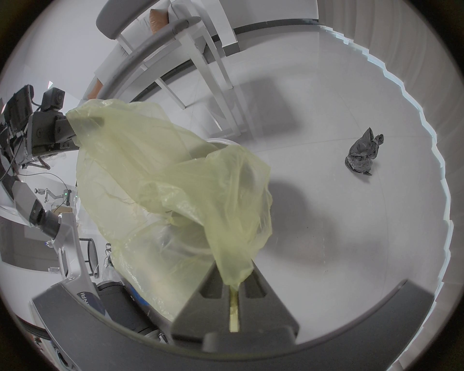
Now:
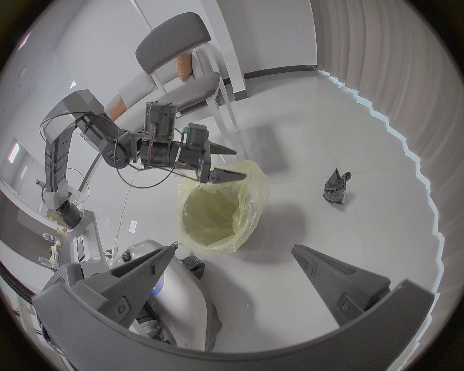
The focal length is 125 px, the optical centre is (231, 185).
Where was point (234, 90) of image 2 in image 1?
[223, 44]
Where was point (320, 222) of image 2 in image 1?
[341, 196]
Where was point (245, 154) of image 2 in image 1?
[242, 116]
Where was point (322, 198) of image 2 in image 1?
[343, 165]
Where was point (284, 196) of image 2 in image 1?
[296, 163]
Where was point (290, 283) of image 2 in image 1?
[306, 271]
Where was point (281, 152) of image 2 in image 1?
[288, 108]
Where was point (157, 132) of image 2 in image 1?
moved
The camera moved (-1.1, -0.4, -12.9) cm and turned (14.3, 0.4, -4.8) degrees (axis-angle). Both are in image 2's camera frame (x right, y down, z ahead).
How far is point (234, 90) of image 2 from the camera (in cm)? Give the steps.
Match in image 1: (223, 44)
Lens distortion: too large to triangulate
Estimated depth ≈ 109.3 cm
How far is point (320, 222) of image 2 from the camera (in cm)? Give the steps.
Match in image 1: (341, 196)
Lens distortion: too large to triangulate
Estimated depth ≈ 44.1 cm
